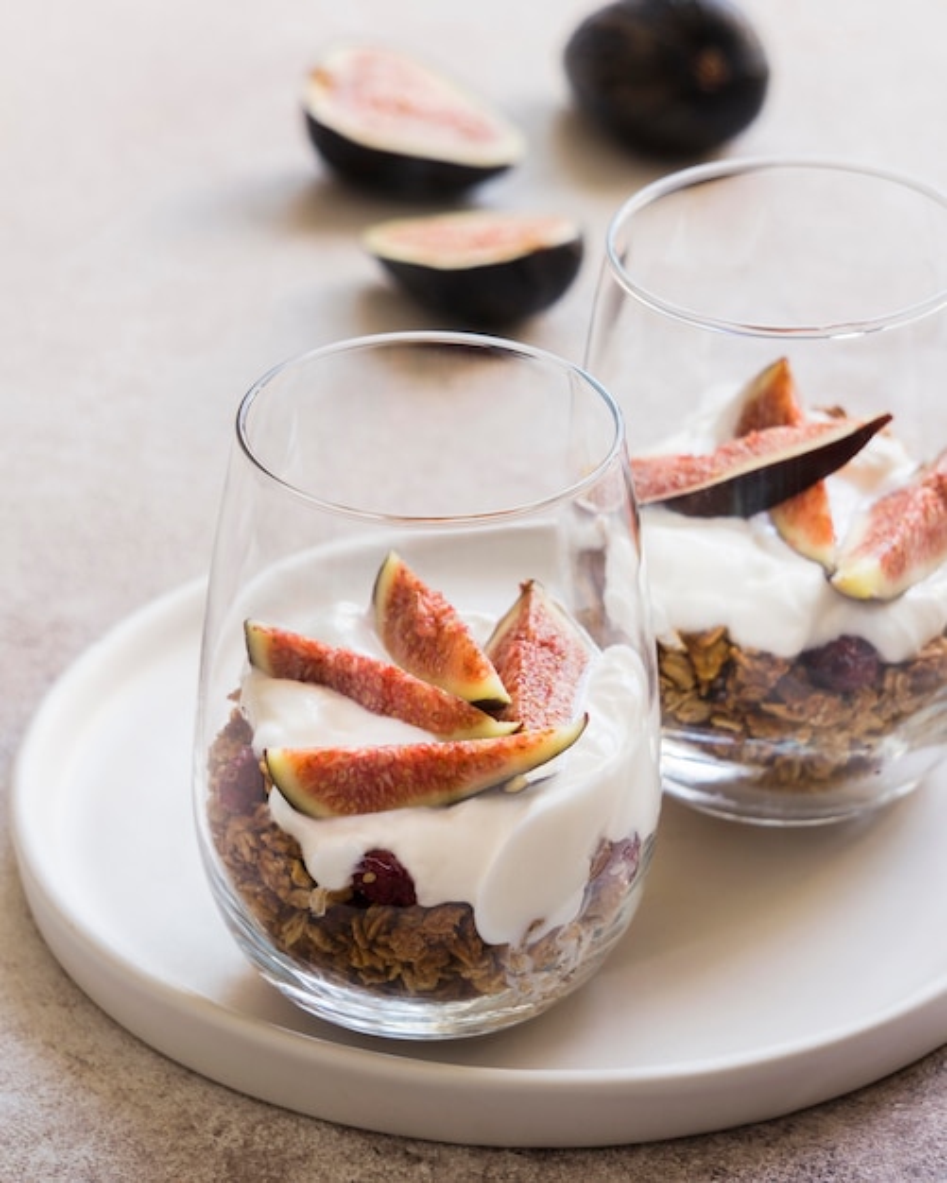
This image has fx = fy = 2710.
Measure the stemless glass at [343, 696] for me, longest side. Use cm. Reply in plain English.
Around 13.2 centimetres long.

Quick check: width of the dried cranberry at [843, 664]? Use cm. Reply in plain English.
1.1 centimetres, roughly.

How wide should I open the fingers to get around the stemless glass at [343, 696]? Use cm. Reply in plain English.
I'd put it at 8.5 centimetres.

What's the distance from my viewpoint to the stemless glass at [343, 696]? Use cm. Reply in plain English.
It's 50.6 centimetres away.

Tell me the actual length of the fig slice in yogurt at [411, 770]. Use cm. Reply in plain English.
5.5 centimetres or so.

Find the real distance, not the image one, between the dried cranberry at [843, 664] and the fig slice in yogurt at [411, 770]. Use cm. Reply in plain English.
Roughly 11.0 centimetres.

